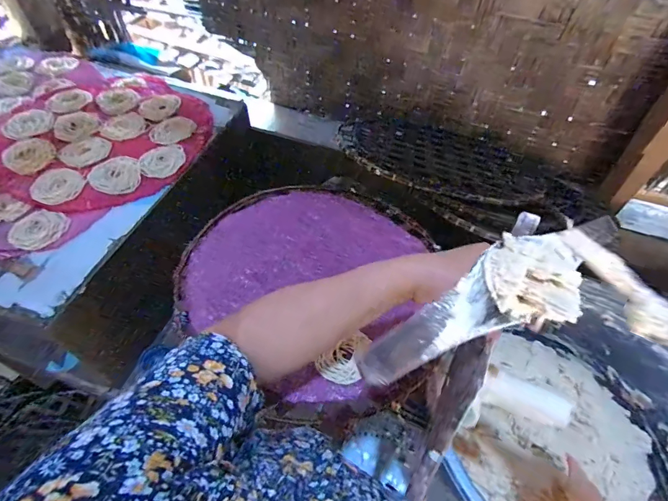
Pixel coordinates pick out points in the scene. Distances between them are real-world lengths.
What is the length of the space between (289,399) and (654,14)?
0.768 metres

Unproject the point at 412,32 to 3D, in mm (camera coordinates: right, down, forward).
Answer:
(154, -427, 775)

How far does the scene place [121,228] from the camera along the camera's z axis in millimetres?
570

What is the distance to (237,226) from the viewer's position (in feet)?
2.036

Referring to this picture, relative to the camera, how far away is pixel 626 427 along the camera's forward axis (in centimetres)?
60.8

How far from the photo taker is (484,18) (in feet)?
2.285

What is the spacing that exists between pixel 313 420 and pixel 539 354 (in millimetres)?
421

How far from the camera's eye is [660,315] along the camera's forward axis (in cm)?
29.9

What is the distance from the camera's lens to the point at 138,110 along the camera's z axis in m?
0.737

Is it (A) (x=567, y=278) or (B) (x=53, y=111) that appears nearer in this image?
(A) (x=567, y=278)

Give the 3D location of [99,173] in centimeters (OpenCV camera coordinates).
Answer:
(-37.5, -12.3, 62.1)

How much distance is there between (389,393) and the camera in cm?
47.4

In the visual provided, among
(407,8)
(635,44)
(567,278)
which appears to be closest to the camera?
(567,278)

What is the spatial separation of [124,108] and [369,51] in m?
0.508

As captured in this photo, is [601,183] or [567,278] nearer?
[567,278]

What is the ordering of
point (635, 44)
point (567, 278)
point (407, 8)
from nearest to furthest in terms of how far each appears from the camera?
point (567, 278) → point (635, 44) → point (407, 8)

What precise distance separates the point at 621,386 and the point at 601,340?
7.7 cm

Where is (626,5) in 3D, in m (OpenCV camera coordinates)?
(0.445, -0.373, 0.609)

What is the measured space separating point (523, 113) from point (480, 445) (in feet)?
2.077

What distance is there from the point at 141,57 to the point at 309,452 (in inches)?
47.10

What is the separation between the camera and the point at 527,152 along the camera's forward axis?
33.74 inches

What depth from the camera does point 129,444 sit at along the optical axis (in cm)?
21.9

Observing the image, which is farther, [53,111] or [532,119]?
[532,119]
